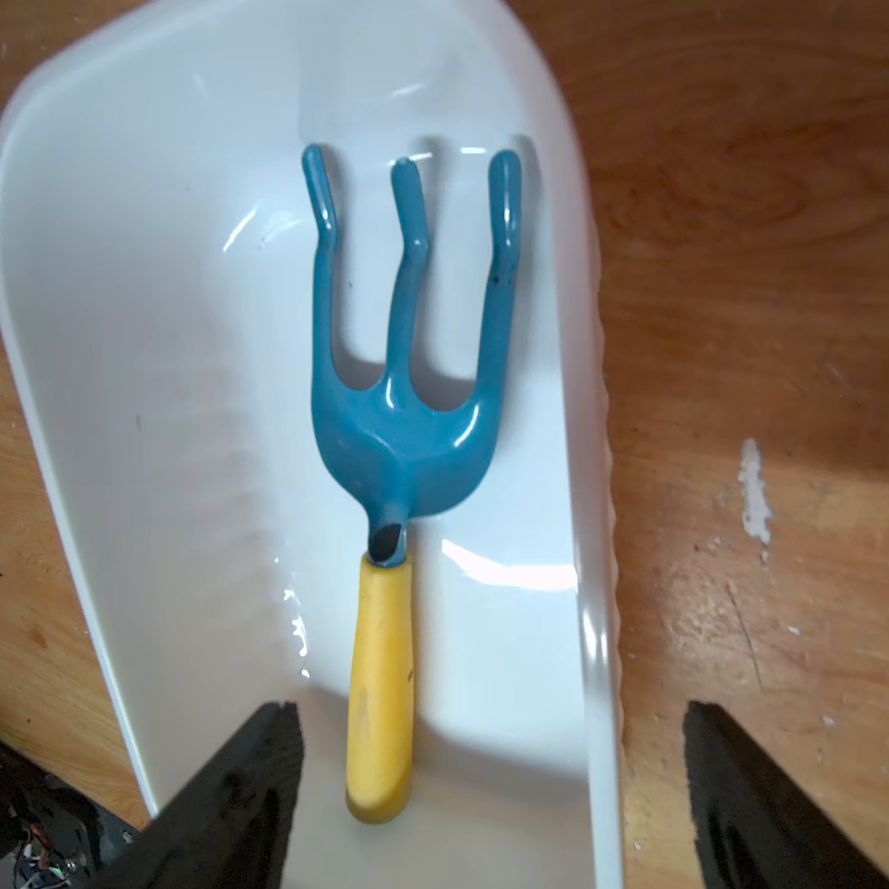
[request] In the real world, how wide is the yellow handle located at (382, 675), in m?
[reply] 0.022 m
